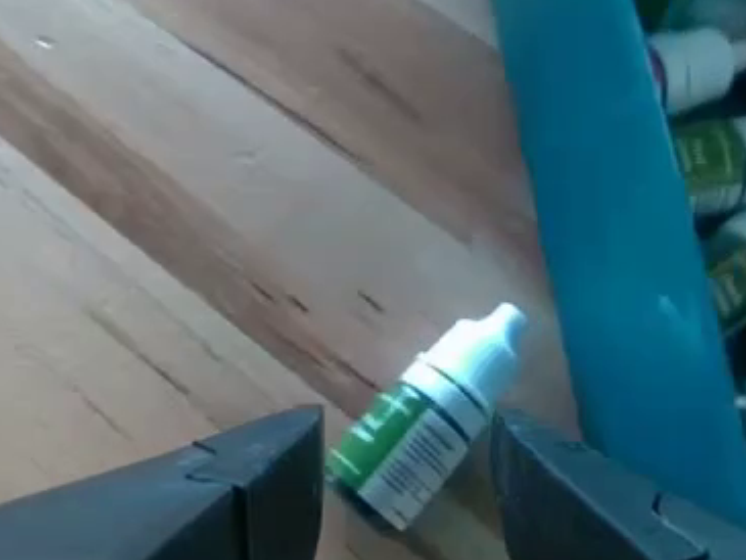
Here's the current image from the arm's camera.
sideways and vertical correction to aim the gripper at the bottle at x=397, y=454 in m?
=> left: 0.003 and down: 0.008
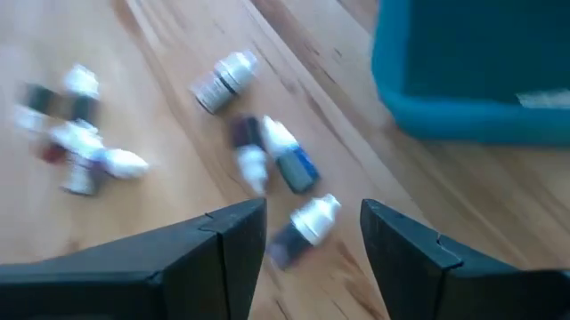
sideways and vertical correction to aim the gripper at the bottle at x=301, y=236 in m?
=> left: 0.005 and down: 0.037
